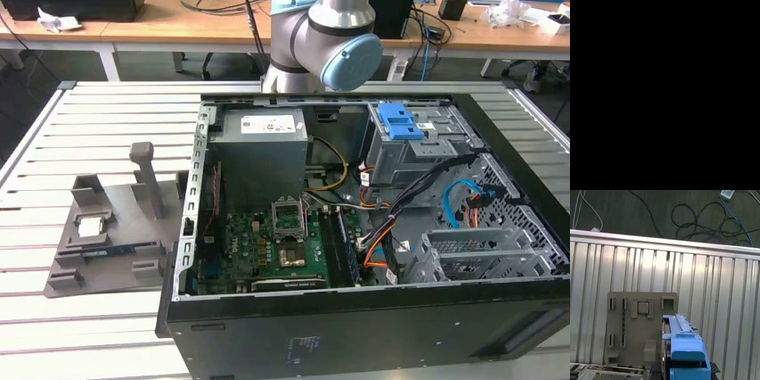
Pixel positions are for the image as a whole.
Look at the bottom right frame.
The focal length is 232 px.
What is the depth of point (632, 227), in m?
1.550
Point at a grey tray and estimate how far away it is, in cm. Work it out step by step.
Pixel: (636, 323)
Opposite edges: (637, 367), (643, 292)
Apparent span = sqrt((643 - 637)^2 + (367 - 292)^2) = 75 px
Physical span ≈ 22.4 cm
Distance = focal length * physical span / apparent span = 232 * 22.4 / 75 = 69.3 cm
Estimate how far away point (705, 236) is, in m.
1.555
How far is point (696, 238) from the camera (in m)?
1.554
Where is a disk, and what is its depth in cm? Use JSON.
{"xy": [687, 360], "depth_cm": 12.0}
